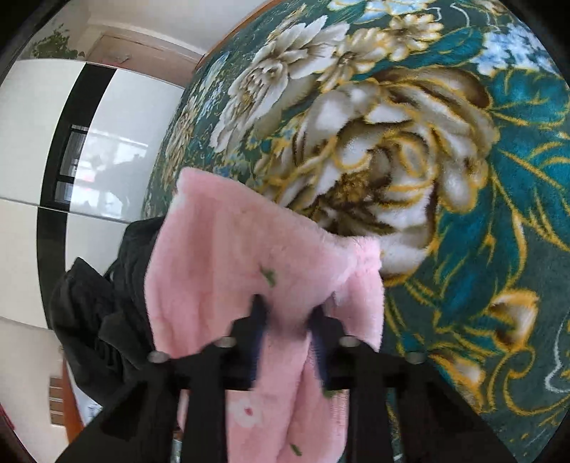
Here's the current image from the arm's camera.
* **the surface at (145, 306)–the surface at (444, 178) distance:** 269 millimeters.
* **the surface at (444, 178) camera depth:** 91 millimeters.
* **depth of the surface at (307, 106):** 179 millimeters.
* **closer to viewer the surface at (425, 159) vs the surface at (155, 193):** The surface at (425, 159).
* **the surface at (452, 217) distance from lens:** 88 millimeters.
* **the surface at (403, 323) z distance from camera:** 101 millimeters.
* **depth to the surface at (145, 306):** 188 millimeters.
